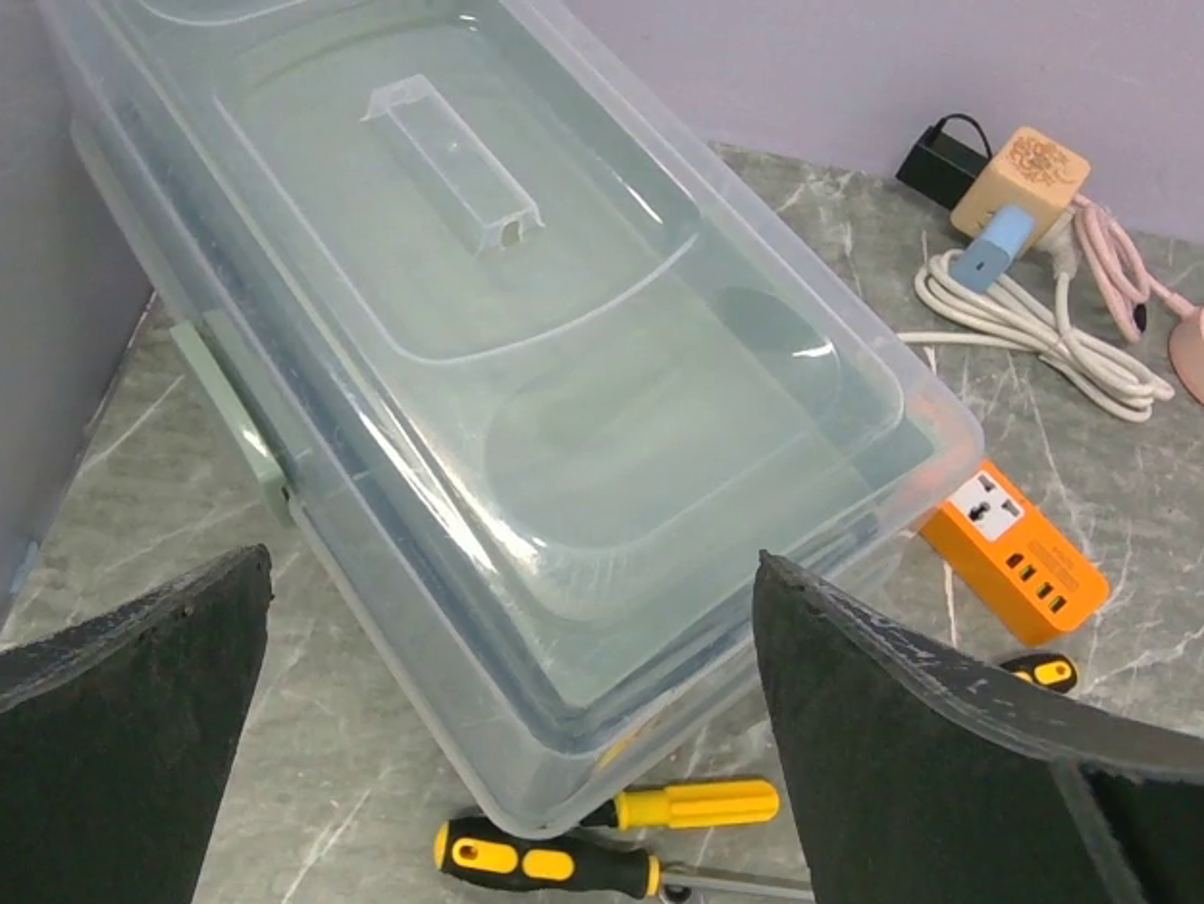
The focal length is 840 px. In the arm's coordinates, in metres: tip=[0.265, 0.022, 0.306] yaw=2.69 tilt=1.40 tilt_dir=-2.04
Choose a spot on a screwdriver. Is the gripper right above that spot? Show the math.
Screwdriver: at (492, 858)
Where the gripper would land: (475, 717)
Offset right in the picture ≈ 0.017 m
Offset up in the picture ≈ -0.027 m
Picture right, in the arm's axes = (cos(yaw), sin(yaw)) = (cos(2.69), sin(2.69)) = (-0.900, 0.436)
Picture up, in the arm's axes = (-sin(yaw), cos(yaw)) = (-0.436, -0.900)
Move = offset right × picture right + offset up × picture up = 0.017 × (-0.900, 0.436) + (-0.027) × (-0.436, -0.900) = (-0.004, 0.032) m
Goal = tip + move = (0.265, 0.022) + (-0.004, 0.032) = (0.261, 0.054) m
Distance to move = √((-0.004)² + 0.032²) = 0.032 m
Lined up (within 0.02 m)? 0.032 ≥ 0.02, so no
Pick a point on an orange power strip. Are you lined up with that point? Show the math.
Orange power strip: at (996, 538)
Where the gripper would land: (475, 717)
Offset right in the picture ≈ 0.296 m
Offset up in the picture ≈ 0.141 m
Picture right, in the arm's axes = (cos(yaw), sin(yaw)) = (cos(2.69), sin(2.69)) = (-0.900, 0.436)
Picture up, in the arm's axes = (-sin(yaw), cos(yaw)) = (-0.436, -0.900)
Move = offset right × picture right + offset up × picture up = 0.296 × (-0.900, 0.436) + 0.141 × (-0.436, -0.900) = (-0.328, 0.002) m
Goal = tip + move = (0.265, 0.022) + (-0.328, 0.002) = (-0.063, 0.024) m
Distance to move = √((-0.328)² + 0.002²) = 0.328 m
Lined up (within 0.02 m)? 0.328 ≥ 0.02, so no
